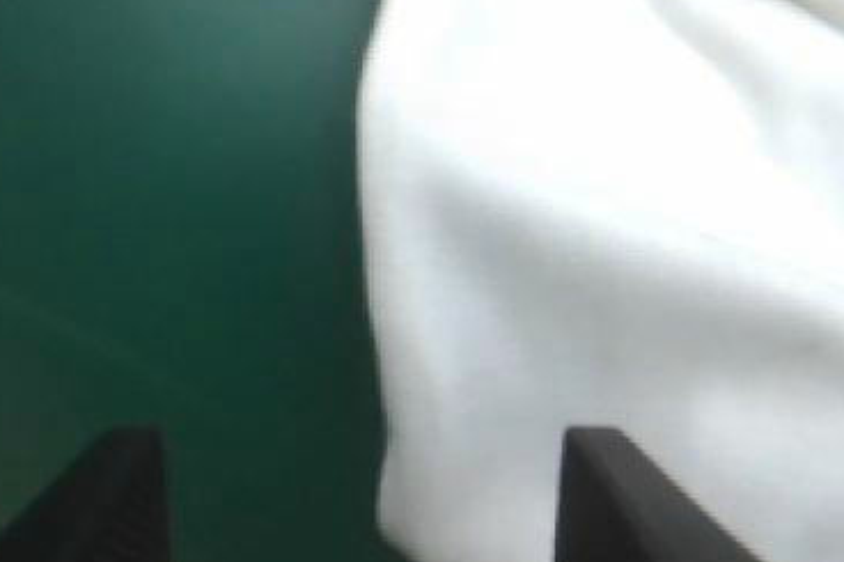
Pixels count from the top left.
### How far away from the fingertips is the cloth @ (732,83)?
About 3.6 inches.

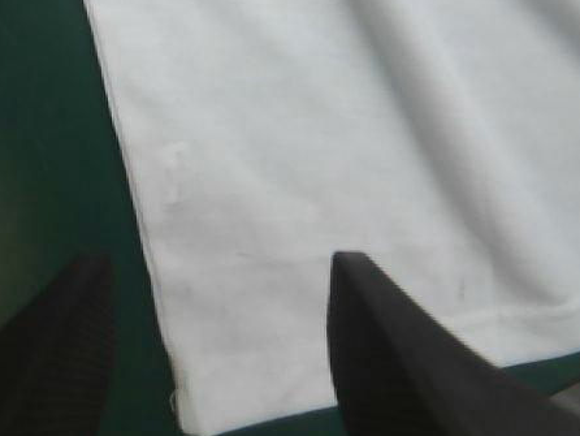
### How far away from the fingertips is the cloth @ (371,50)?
About 5.3 inches.

